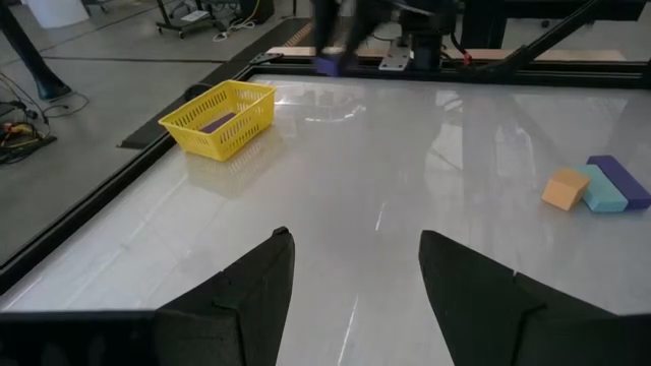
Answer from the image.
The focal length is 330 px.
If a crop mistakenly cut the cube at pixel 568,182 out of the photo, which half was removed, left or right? right
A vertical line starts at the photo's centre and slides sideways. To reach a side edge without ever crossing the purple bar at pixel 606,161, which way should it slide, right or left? left
